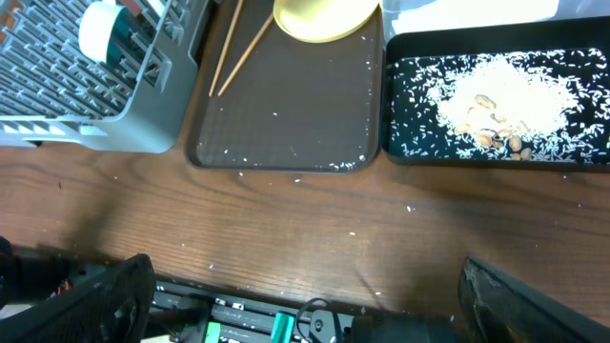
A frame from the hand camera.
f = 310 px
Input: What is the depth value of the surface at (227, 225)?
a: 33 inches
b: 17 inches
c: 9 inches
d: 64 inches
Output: b: 17 inches
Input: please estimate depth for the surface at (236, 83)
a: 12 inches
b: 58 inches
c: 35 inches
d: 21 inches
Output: d: 21 inches
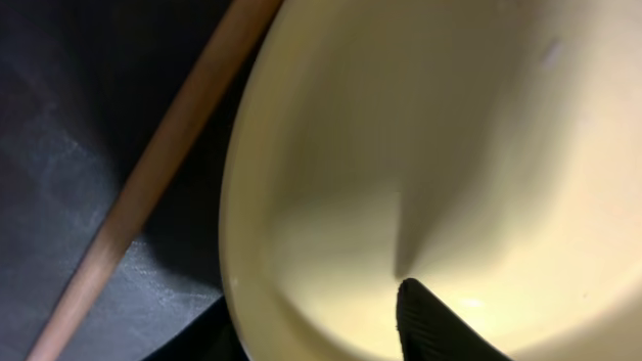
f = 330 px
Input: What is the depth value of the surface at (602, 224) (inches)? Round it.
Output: 4 inches
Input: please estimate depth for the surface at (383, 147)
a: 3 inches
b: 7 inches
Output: a: 3 inches
